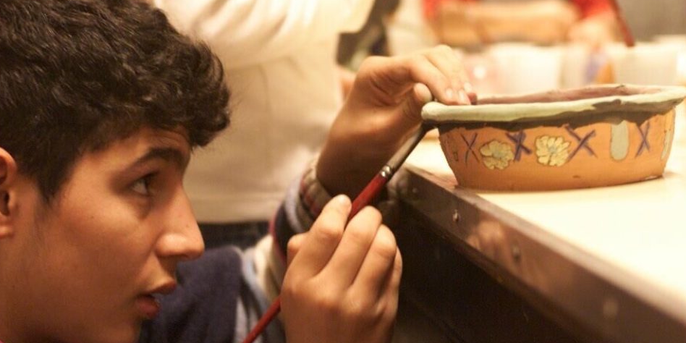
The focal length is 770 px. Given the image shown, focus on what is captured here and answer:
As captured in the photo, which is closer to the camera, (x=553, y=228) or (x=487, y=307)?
(x=553, y=228)

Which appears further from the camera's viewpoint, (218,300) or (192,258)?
(218,300)

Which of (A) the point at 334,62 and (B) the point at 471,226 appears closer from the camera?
(B) the point at 471,226

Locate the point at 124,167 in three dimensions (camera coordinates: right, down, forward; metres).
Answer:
(-0.21, 0.00, 0.74)

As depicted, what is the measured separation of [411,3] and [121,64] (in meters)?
2.51

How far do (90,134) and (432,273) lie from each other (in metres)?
0.38

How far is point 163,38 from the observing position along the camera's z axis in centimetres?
82

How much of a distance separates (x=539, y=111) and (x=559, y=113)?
0.01m

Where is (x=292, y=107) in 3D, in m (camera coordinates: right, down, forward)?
(-0.07, -0.09, 1.08)

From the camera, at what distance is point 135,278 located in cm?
76

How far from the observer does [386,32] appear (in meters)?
2.41

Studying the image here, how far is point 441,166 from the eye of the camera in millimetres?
800

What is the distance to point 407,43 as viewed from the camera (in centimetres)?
312

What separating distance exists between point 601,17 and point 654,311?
205 centimetres

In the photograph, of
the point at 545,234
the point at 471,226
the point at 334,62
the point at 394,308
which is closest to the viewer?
the point at 545,234

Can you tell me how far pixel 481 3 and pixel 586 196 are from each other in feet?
7.84

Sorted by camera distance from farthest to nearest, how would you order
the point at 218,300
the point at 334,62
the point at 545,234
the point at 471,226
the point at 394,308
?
the point at 334,62
the point at 218,300
the point at 394,308
the point at 471,226
the point at 545,234

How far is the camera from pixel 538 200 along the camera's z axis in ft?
1.91

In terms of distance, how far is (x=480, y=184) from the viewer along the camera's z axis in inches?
25.1

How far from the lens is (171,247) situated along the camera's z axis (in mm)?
766

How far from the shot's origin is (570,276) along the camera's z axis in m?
0.42

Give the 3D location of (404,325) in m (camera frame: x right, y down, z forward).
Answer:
(0.07, 0.19, 0.94)

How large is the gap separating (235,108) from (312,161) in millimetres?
126
